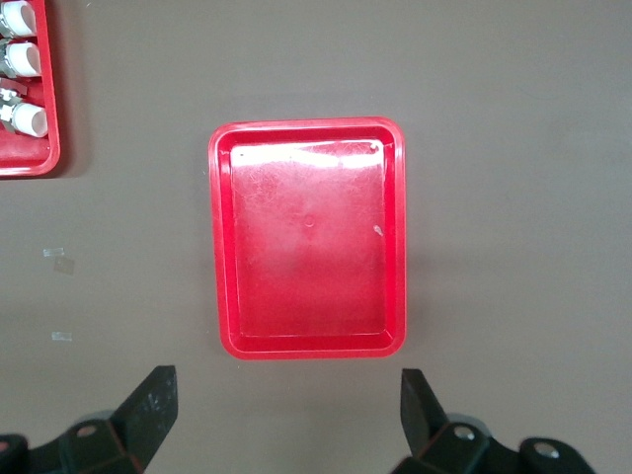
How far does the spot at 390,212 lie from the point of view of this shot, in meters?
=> 0.533 meters from the camera.
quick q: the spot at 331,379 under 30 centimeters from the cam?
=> No.
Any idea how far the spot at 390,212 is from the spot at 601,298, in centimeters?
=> Around 33.7 centimeters.
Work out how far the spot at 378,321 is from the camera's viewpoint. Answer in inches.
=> Close to 22.2 inches.
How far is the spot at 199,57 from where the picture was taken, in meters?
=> The depth is 0.532 meters.
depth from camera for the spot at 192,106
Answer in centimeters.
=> Roughly 54.1 centimeters.
